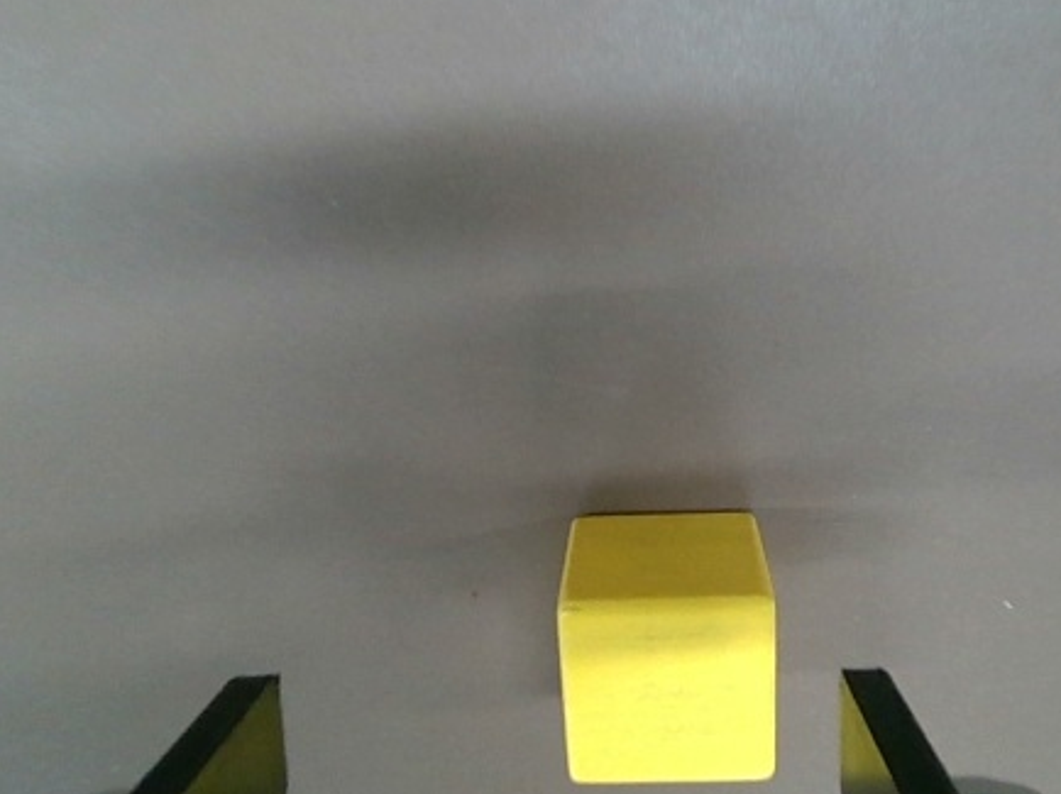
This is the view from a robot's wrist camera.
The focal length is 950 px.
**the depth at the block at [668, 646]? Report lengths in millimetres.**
218

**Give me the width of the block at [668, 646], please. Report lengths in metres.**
0.05

